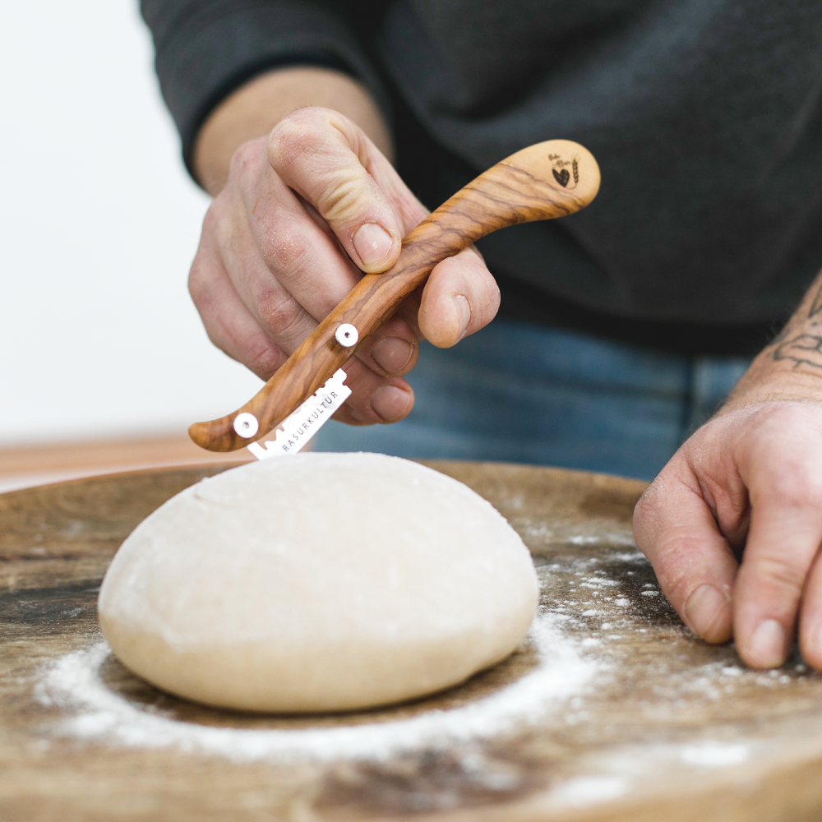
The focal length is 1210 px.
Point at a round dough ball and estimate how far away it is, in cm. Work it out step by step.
Pixel: (319, 584)
Edge pixels: (99, 604), (533, 571)
Apparent span = sqrt((533 - 99)^2 + (604 - 571)^2) = 435 px
True span ≈ 15.0 cm
Depth = focal length * true span / apparent span = 1210 * 15.0 / 435 = 41.7 cm
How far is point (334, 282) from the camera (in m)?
0.509
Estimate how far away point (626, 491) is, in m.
0.600
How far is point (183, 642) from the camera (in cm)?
40.7
